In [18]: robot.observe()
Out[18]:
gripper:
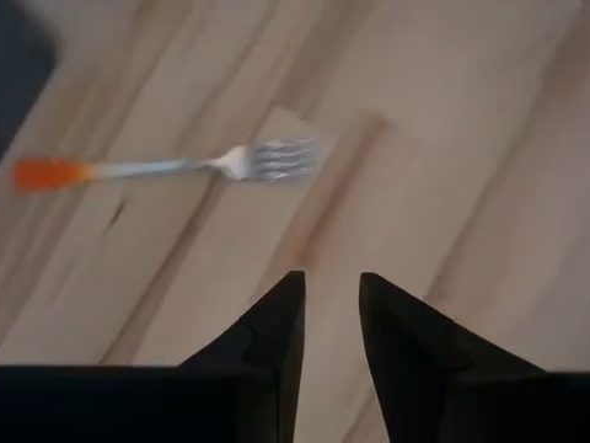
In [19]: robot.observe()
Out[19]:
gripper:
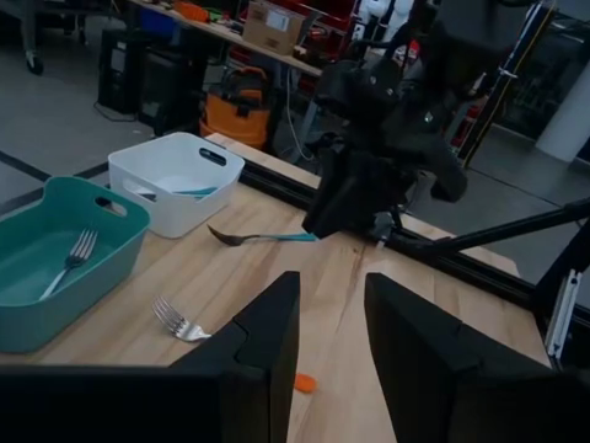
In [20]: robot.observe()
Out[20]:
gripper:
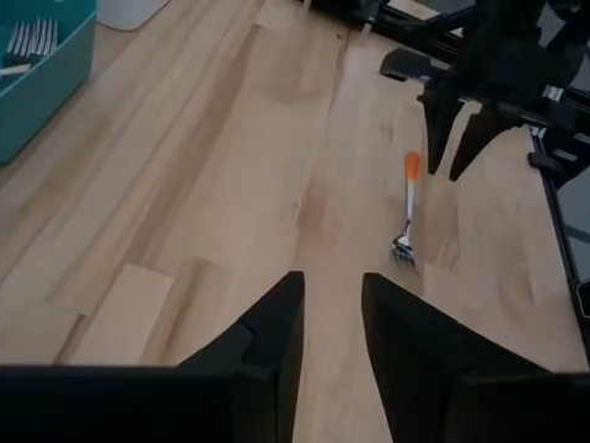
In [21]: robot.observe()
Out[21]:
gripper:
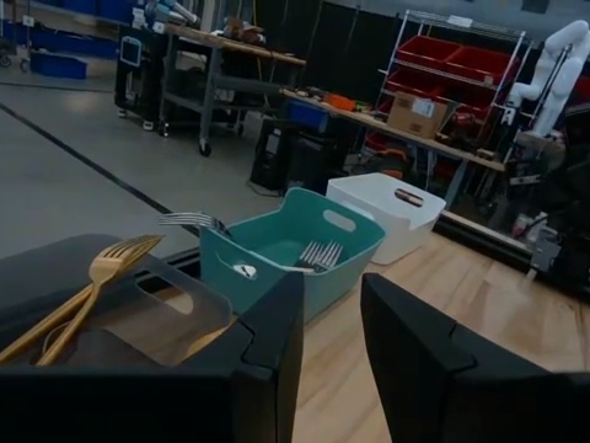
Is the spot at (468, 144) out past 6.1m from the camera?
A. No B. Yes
A
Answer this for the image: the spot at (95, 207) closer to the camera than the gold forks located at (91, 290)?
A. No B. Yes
A
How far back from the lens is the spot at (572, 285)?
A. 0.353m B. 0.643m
B
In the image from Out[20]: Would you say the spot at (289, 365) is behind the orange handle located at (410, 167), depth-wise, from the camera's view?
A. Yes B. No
B
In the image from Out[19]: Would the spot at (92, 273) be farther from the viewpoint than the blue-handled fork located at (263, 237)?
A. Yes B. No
B
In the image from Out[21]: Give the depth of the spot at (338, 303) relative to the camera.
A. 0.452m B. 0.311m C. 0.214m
A
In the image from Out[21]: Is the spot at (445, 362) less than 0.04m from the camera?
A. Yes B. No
B
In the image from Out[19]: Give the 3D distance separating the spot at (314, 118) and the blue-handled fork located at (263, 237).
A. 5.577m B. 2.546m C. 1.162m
B
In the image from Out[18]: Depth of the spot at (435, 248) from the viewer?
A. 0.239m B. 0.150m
A
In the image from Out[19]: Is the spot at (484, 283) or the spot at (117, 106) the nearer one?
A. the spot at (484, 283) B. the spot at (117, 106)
A
